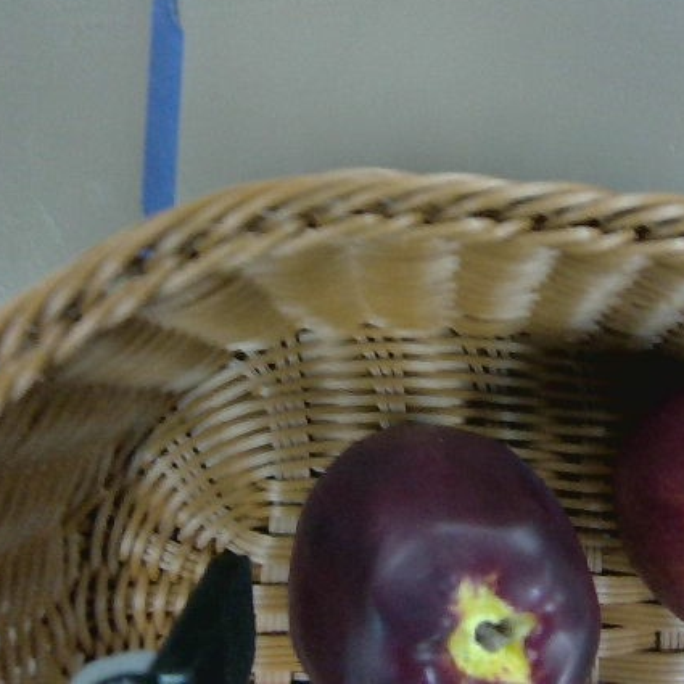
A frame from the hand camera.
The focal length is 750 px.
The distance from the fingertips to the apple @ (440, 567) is 1.0 cm.
